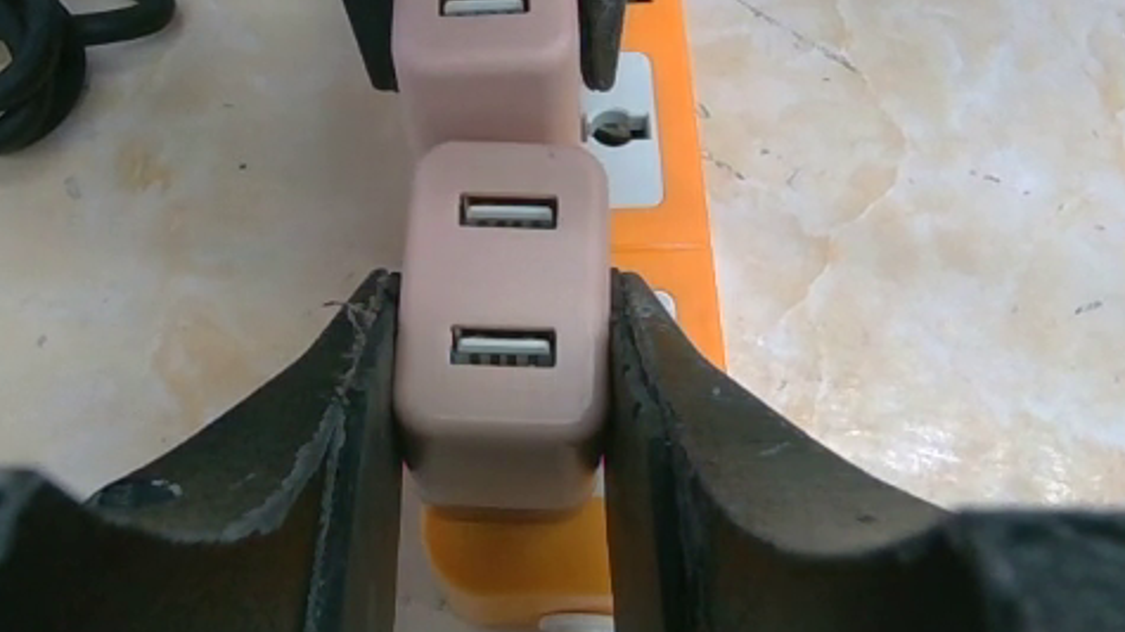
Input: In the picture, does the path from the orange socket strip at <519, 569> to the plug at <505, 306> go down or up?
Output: Up
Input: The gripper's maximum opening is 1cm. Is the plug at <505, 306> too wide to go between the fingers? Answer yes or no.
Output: Yes
